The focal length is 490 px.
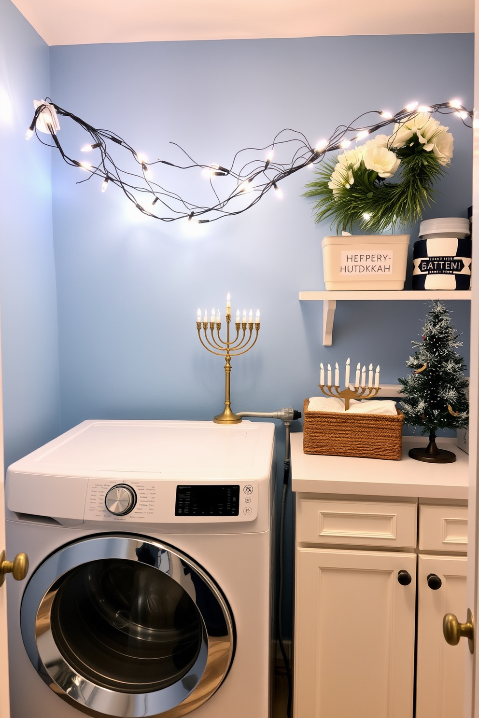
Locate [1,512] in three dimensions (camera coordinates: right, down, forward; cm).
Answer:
(-39, 25, 80)

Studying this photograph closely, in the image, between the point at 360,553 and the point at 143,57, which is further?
the point at 143,57

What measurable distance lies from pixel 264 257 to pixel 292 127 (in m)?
0.49

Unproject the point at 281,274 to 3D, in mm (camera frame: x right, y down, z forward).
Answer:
(161, -324, 1901)

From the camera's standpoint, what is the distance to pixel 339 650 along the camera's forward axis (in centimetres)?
141

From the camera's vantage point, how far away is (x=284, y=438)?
76.5 inches

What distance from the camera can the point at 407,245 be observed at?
5.33 feet

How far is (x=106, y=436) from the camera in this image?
65.4 inches

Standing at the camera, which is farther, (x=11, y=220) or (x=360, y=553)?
(x=11, y=220)

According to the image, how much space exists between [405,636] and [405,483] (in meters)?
0.43

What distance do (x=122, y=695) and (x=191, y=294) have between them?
131 centimetres

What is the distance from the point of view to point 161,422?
182 cm

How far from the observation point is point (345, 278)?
5.43 feet

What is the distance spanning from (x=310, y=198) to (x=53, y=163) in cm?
101

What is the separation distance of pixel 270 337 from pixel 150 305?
49cm

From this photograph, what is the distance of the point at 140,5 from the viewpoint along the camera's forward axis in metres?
1.67

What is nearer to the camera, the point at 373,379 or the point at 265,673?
the point at 265,673

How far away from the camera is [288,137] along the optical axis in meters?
1.85

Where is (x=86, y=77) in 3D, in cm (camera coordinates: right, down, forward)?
(-59, -108, 189)

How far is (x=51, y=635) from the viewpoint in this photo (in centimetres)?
133

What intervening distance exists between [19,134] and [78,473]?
1.18 metres
